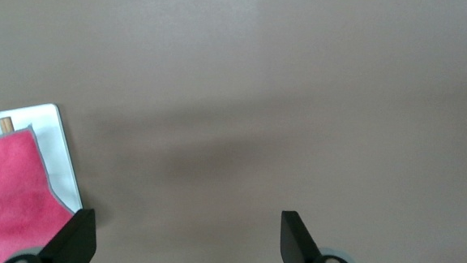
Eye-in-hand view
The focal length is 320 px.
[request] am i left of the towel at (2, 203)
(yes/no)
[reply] no
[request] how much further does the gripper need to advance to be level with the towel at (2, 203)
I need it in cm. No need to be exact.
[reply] 25
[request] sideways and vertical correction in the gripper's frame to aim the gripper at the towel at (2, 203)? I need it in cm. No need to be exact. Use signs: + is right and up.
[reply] (-27, -10)
